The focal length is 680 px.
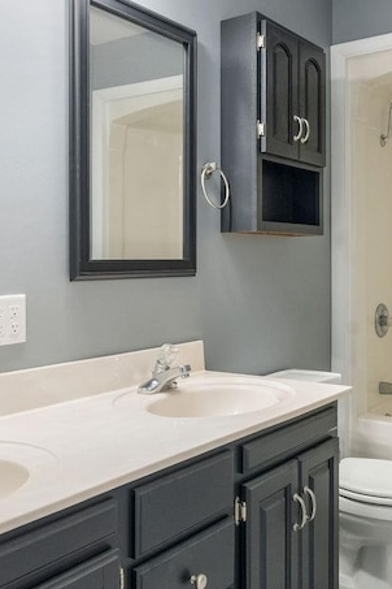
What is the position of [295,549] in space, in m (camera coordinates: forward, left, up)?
(1.80, -0.26, -0.68)

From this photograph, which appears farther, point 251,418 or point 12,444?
point 251,418

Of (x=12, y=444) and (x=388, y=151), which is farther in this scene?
(x=388, y=151)

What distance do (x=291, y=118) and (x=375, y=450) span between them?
1640 millimetres

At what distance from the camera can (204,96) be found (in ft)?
7.81

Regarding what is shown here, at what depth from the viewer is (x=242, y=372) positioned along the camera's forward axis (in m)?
2.61

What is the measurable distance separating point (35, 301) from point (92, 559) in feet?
2.57

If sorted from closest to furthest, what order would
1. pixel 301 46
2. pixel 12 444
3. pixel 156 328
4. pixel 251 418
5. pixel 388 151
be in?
pixel 12 444 < pixel 251 418 < pixel 156 328 < pixel 301 46 < pixel 388 151

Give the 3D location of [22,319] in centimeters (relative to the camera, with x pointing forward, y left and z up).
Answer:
(171, 44, -6)

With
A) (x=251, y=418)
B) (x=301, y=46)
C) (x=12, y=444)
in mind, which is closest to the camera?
(x=12, y=444)

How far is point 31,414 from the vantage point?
65.9 inches

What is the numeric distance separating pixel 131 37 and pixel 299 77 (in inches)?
30.0

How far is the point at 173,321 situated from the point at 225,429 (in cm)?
77

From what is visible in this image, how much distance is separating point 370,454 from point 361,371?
40cm

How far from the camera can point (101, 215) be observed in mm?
1947

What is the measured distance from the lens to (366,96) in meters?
3.36

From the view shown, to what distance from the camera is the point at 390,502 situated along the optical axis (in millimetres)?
2199

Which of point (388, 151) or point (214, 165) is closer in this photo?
point (214, 165)

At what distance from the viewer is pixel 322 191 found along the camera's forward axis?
2.87 m

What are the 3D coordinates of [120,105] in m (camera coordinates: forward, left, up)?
(2.00, 0.22, 0.55)

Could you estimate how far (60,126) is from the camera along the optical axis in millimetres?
1817

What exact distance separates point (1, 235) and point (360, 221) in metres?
2.11

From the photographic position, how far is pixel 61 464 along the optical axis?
1.24 m
